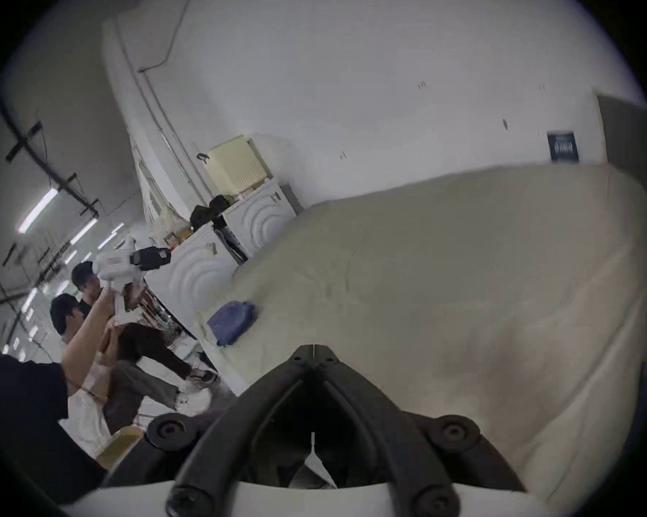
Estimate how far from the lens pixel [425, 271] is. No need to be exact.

Close to 18 inches.

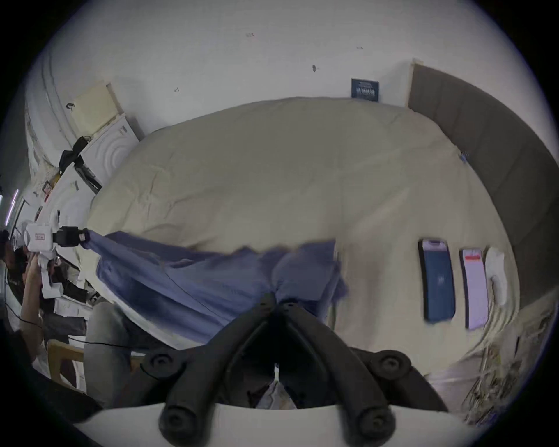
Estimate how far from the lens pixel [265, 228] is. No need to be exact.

Close to 12 inches.

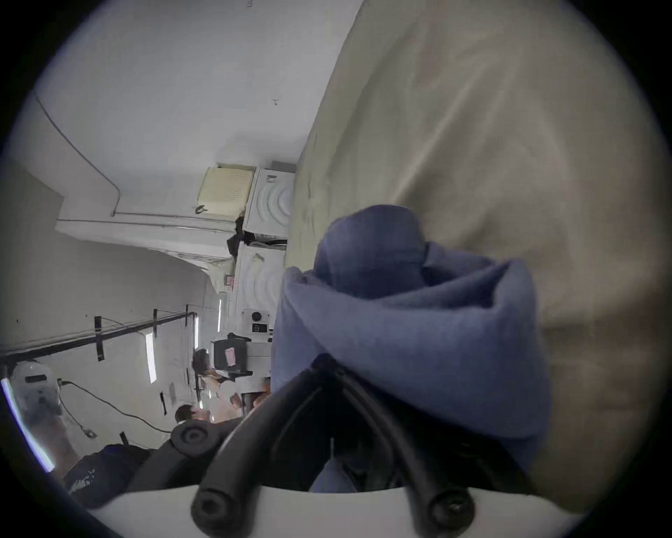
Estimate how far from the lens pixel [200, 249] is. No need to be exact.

Close to 83 inches.

